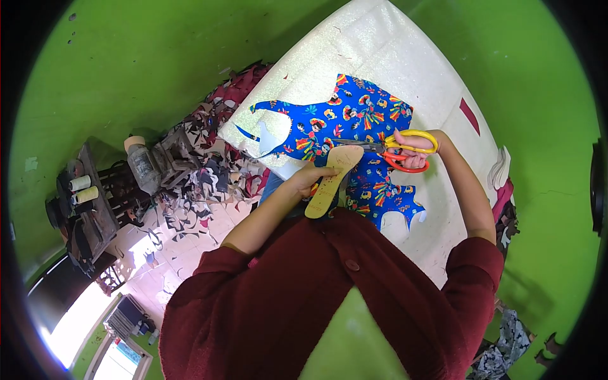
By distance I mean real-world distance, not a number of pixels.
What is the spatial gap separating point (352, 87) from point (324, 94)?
0.07 m

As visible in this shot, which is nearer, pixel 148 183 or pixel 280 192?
pixel 280 192

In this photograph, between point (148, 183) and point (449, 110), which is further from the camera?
point (148, 183)

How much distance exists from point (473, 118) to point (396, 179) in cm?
37.0

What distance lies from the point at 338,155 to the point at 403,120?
204 mm

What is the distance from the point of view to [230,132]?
393 mm

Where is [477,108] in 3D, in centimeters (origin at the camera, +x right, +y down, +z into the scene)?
(56.3, -26.6, 42.6)

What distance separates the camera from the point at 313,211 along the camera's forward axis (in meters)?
0.34

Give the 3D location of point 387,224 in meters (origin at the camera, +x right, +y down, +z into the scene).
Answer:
(0.212, 0.100, 0.489)

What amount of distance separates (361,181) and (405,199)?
0.497ft

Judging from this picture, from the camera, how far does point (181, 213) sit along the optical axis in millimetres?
1147

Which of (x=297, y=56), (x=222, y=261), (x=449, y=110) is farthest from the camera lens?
(x=449, y=110)

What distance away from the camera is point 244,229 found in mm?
336

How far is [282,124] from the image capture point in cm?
40.6

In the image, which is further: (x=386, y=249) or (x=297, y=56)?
(x=297, y=56)

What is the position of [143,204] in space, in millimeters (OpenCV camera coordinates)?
(-997, 98, 854)

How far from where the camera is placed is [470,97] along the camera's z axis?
41.7 cm

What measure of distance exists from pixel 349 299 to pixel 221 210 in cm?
116.8

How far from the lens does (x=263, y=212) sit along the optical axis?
35.4 centimetres

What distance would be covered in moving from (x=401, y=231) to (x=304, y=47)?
0.54 meters

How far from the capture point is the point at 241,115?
1.260 ft

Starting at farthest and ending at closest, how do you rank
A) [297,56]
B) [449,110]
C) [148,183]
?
[148,183]
[449,110]
[297,56]

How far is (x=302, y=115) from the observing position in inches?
15.98
